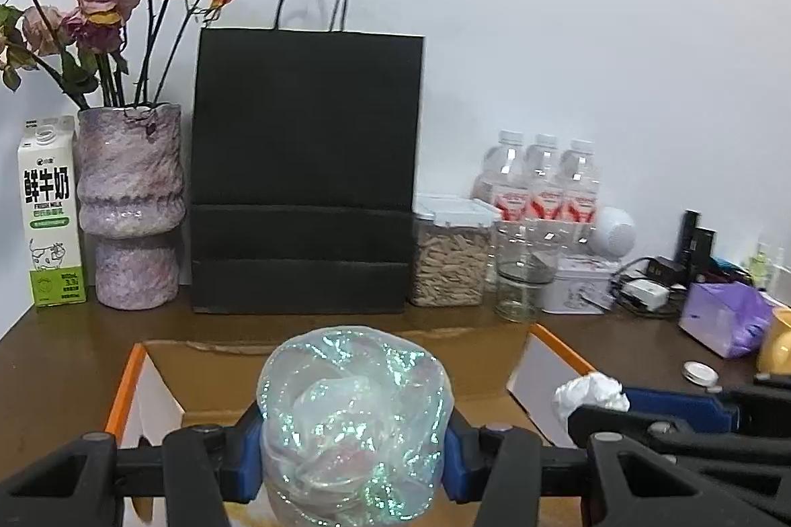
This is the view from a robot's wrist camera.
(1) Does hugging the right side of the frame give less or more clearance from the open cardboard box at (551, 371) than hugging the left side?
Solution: Less.
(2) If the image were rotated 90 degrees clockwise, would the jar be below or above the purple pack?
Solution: Above.
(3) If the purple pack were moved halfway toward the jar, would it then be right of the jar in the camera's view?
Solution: Yes.
